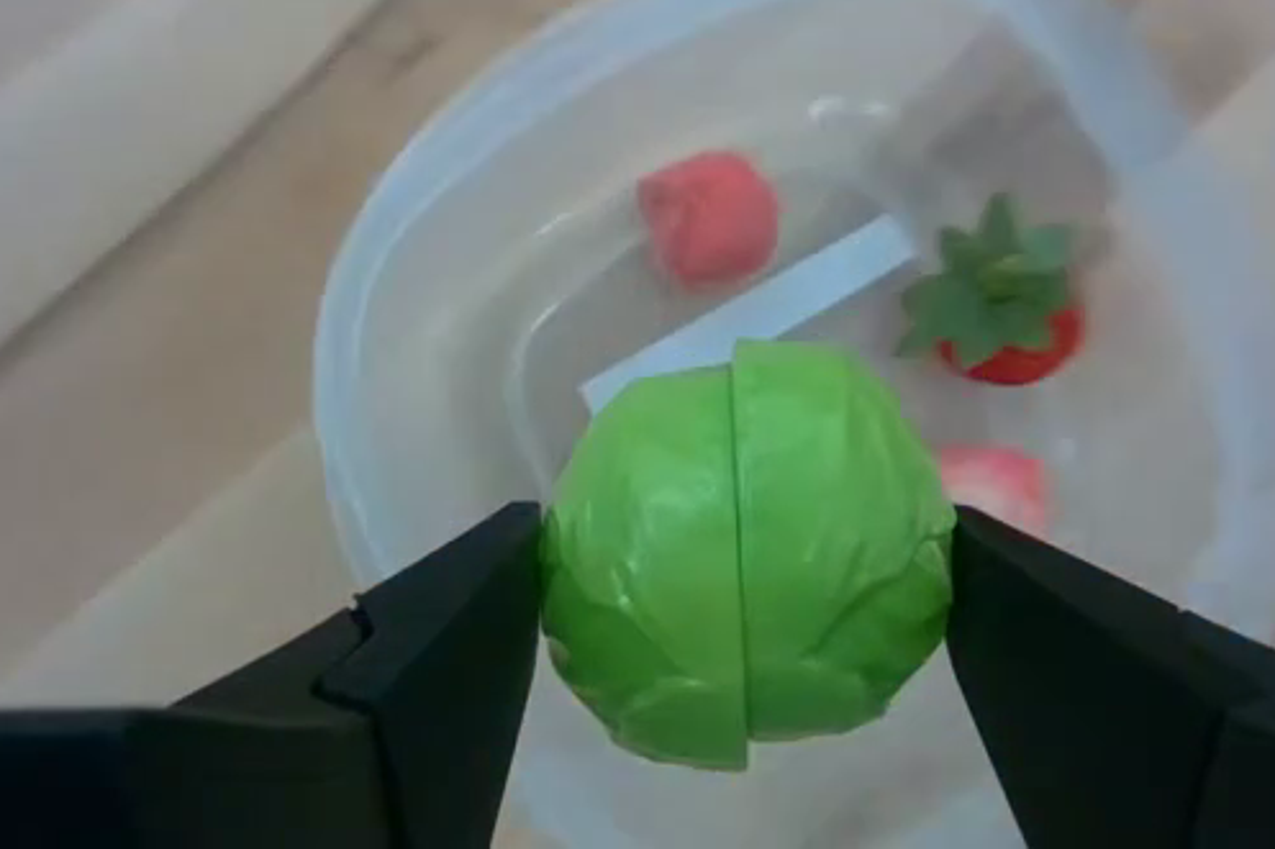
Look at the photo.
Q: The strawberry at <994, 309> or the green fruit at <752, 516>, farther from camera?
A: The strawberry, it's more distant.
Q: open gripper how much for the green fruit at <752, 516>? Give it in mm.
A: Probably around 48 millimetres.
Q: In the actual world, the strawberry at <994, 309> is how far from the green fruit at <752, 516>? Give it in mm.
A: About 105 millimetres.
